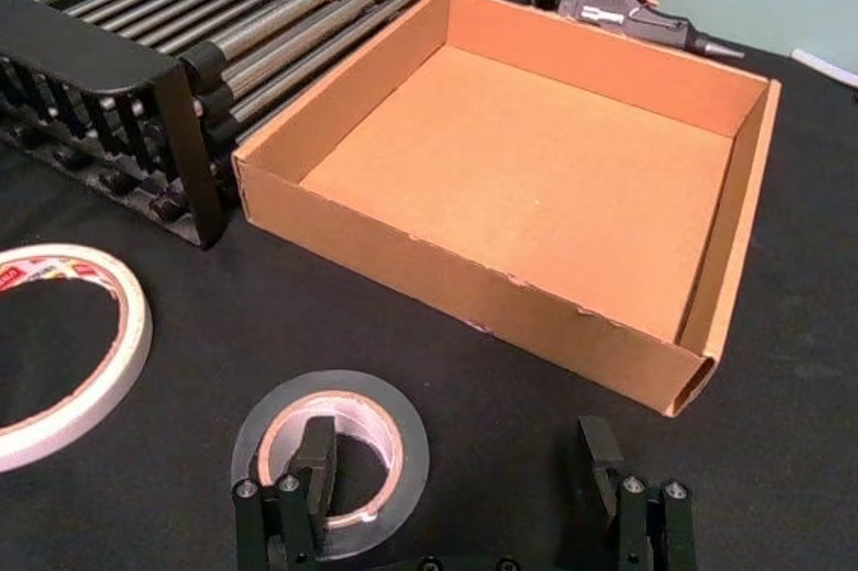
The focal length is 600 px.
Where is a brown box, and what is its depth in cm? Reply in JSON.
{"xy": [528, 170], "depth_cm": 31.2}
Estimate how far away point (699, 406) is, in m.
0.23
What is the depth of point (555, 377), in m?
0.23
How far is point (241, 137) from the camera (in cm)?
26.2
